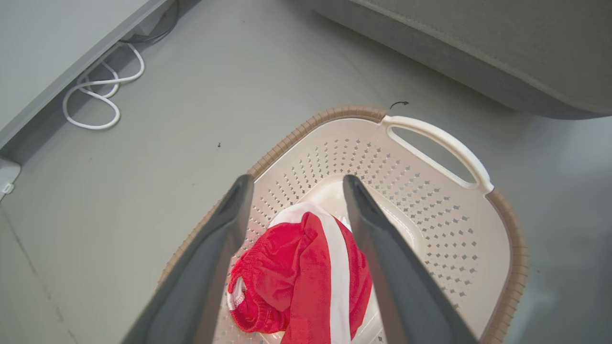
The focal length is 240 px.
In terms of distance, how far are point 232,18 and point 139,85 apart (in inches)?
9.97

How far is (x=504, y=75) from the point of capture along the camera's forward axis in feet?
0.942

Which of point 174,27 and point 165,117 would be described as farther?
point 174,27

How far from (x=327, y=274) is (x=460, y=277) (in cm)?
13.5

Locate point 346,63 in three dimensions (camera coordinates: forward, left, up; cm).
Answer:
(45.5, -8.1, 19.8)

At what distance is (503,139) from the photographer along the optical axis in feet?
1.239

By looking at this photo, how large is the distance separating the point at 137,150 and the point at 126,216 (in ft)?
0.400

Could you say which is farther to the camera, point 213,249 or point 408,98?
point 408,98

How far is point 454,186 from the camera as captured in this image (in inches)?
8.83

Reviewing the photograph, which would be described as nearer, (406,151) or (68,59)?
(406,151)

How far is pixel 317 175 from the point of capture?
0.320 m

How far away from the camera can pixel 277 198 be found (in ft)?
0.955

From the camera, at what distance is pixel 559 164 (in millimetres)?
358

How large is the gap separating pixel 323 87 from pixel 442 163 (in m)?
0.246

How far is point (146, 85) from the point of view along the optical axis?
0.476 metres

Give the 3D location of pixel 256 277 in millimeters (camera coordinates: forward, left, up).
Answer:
(274, 58, -133)

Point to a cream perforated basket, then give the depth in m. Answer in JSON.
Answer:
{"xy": [444, 215], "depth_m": 0.258}

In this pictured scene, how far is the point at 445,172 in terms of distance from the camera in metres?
0.224
